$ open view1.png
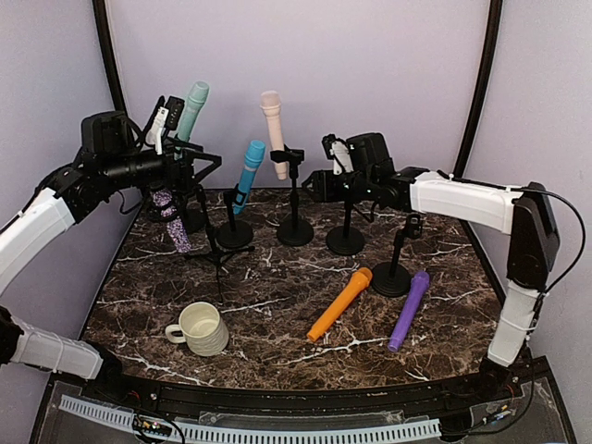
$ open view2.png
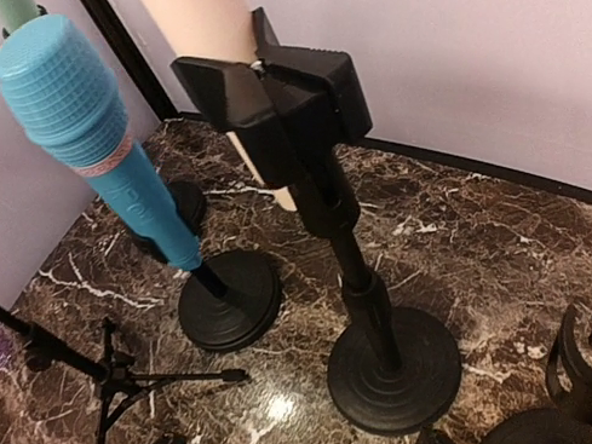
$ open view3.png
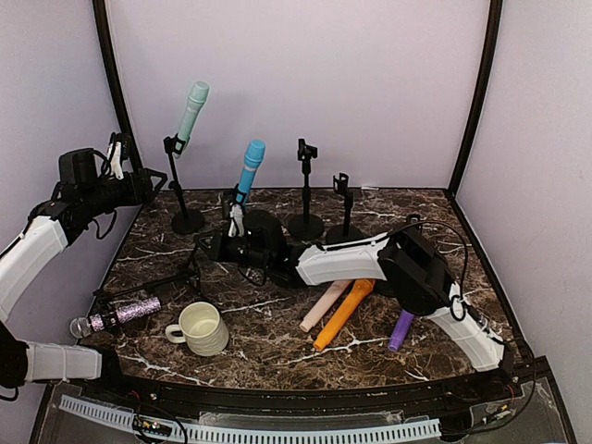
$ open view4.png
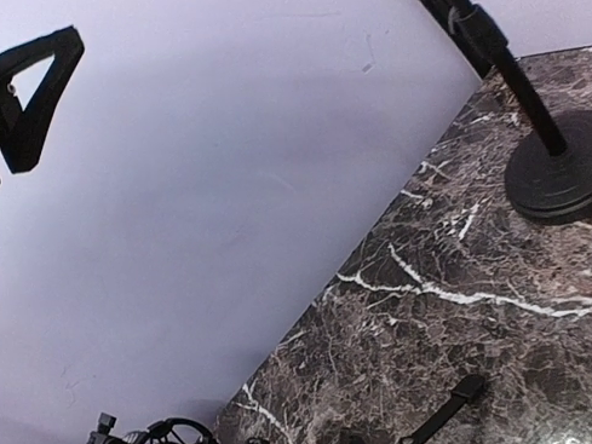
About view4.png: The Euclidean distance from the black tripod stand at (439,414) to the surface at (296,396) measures 17.8 centimetres.
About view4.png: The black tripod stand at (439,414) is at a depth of 20.7 centimetres.
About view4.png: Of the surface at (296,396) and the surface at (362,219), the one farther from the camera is the surface at (362,219).
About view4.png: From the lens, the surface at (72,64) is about 16.2 centimetres away.
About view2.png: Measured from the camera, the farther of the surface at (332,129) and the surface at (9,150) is the surface at (9,150).
